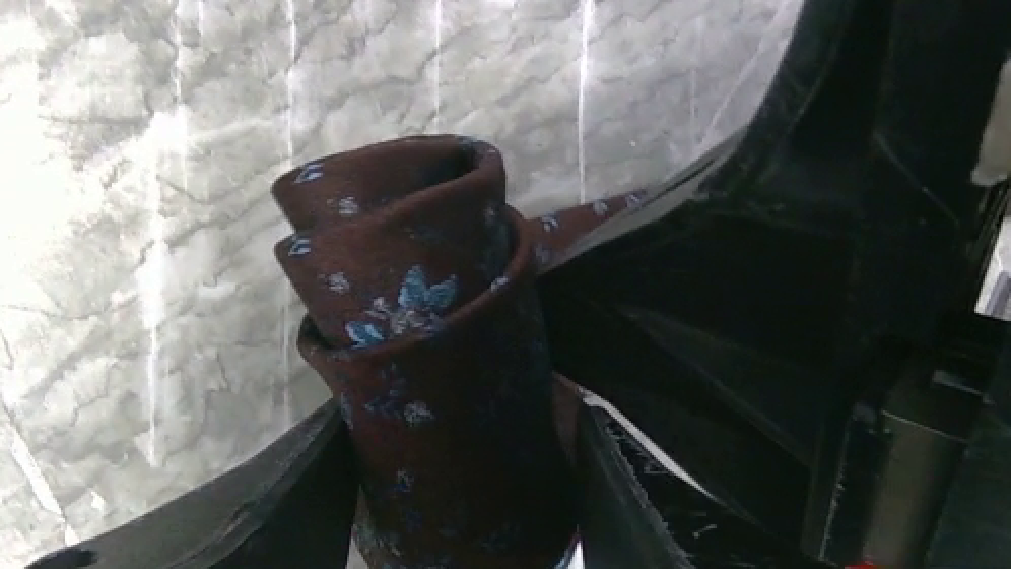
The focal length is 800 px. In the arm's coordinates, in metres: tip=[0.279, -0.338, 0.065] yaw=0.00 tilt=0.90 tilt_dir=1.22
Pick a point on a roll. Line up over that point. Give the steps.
Roll: pixel (433, 403)
Going straight down, the gripper lands at: (469, 420)
Offset right in the picture: about -0.015 m
Offset up in the picture: about 0.007 m
Picture right, in the arm's axes = (cos(yaw), sin(yaw)) = (cos(0.00), sin(0.00)) = (1.000, 0.000)
Picture up, in the arm's axes = (-sin(yaw), cos(yaw)) = (0.000, 1.000)
Move = offset right * picture right + offset up * picture up = -0.015 * (1.000, 0.000) + 0.007 * (0.000, 1.000) = (-0.015, 0.007) m
New position = tip + move = (0.279, -0.338) + (-0.015, 0.007) = (0.264, -0.331) m
Distance to move = sqrt((-0.015)^2 + 0.007^2) = 0.017 m
Lined up before the move (within 0.02 m)? 0.017 < 0.02, so yes
